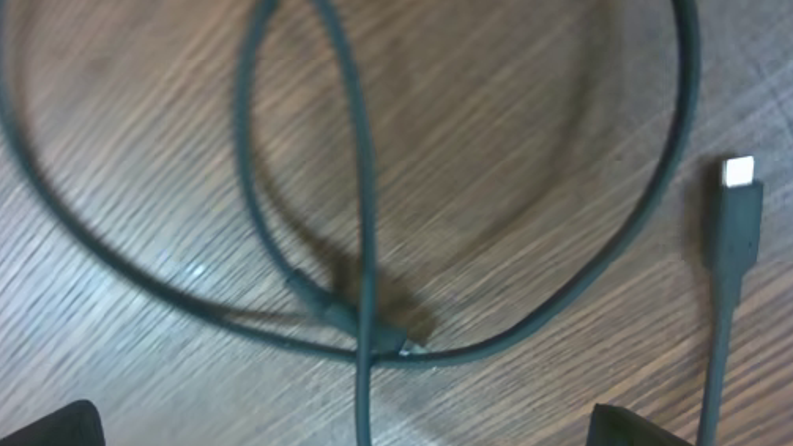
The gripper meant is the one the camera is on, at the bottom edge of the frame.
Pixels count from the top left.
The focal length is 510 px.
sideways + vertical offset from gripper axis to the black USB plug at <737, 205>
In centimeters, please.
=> 9.8 centimeters right / 2.6 centimeters up
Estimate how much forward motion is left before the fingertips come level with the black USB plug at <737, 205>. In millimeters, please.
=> 50 millimeters
